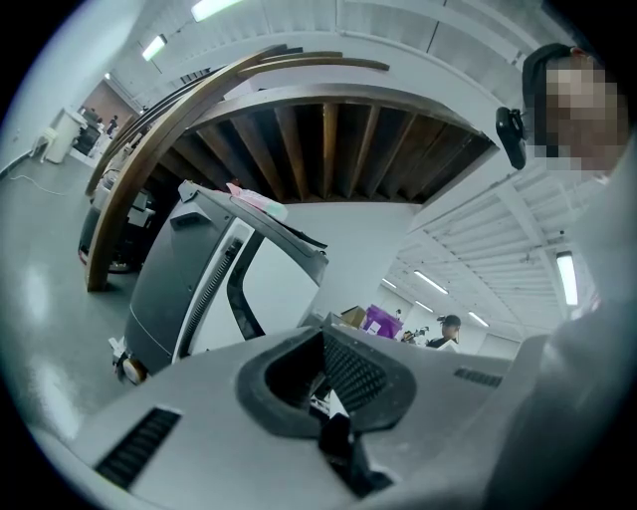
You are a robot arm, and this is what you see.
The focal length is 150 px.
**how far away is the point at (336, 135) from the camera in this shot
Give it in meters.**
Roughly 0.974 m

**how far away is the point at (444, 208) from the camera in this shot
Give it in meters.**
Roughly 1.443 m

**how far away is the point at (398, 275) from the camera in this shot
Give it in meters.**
Roughly 4.485 m

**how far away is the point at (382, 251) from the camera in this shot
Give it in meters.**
Roughly 1.774 m

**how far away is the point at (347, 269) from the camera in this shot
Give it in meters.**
Roughly 1.721 m

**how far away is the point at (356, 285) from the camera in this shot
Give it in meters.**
Roughly 1.717 m

